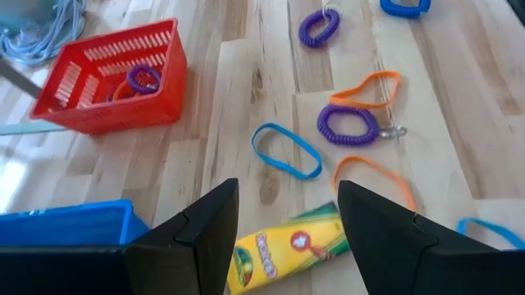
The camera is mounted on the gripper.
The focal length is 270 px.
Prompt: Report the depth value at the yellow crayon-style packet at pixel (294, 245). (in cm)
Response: roughly 19.7 cm

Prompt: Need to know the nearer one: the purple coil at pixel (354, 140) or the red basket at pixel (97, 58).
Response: the purple coil

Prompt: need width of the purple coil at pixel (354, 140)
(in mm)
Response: roughly 54 mm

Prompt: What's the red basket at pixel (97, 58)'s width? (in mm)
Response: roughly 160 mm

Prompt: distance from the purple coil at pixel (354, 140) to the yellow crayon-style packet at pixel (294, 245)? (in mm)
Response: roughly 104 mm

